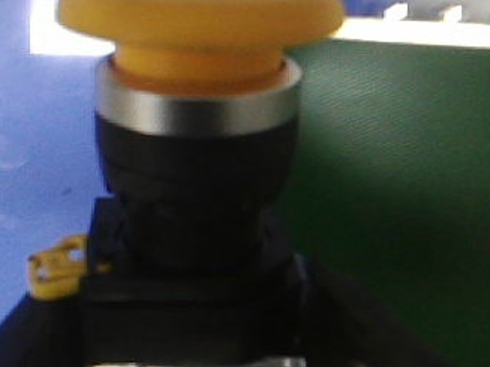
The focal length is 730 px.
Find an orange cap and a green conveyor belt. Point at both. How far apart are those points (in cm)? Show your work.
Orange cap: pixel (204, 29), depth ≈ 9.6 cm
Green conveyor belt: pixel (486, 186), depth ≈ 19.8 cm
Difference in the image plane ≈ 8.1 cm
Depth difference = 19.8 - 9.6 = 10.2 cm
Total distance = √(difference in the image plane² + depth difference²) = √(8.1² + 10.2²) = 13.0 cm
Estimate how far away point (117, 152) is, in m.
0.105
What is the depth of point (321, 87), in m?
0.196
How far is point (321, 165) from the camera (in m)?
0.200
